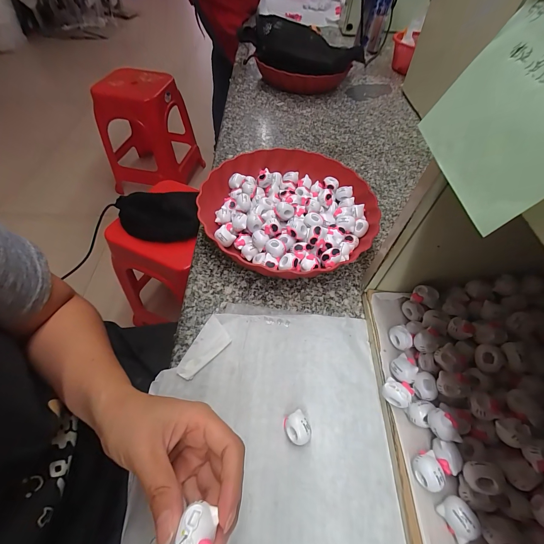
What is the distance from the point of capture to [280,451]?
0.249 m

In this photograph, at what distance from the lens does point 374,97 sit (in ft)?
2.252

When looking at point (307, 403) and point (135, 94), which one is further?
point (135, 94)

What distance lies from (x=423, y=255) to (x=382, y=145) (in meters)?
0.385

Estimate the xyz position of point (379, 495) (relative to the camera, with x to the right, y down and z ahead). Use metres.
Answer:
(0.091, 0.190, 0.235)

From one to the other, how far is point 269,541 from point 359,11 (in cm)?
119.8

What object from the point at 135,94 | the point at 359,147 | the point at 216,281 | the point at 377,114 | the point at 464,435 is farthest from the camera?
the point at 135,94

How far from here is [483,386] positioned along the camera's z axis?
24.4 centimetres

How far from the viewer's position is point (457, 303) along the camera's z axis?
291 mm

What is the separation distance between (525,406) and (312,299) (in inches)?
8.26

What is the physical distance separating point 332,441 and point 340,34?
4.185ft

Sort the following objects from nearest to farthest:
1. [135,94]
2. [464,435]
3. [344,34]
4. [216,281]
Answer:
[464,435] → [216,281] → [344,34] → [135,94]

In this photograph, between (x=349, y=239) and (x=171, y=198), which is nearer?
(x=349, y=239)

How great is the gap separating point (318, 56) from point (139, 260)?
668mm

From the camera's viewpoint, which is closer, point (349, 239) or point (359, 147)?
point (349, 239)

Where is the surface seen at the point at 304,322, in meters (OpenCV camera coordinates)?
(0.037, 0.058, 0.317)

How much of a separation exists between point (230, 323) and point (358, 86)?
2.452 ft

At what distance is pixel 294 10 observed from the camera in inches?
51.44

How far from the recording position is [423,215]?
0.232 m

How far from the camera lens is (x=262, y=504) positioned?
22.8 centimetres

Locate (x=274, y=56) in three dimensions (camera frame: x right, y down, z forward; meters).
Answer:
(0.006, -0.582, 0.748)

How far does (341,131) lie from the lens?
23.53 inches

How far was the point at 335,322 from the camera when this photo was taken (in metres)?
0.319
